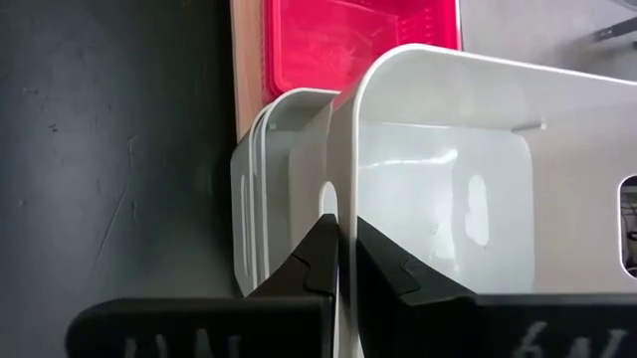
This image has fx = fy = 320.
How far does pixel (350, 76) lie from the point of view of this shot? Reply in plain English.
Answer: That's 29.1 centimetres.
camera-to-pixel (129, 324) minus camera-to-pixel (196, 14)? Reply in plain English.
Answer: -24.2 centimetres.
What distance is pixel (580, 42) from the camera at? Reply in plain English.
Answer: I'd estimate 183.1 centimetres.
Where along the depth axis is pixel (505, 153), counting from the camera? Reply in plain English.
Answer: About 20.5 centimetres from the camera.
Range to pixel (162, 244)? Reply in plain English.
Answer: Estimated at 25.4 centimetres.
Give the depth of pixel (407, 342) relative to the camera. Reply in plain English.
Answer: 5.7 centimetres, roughly.
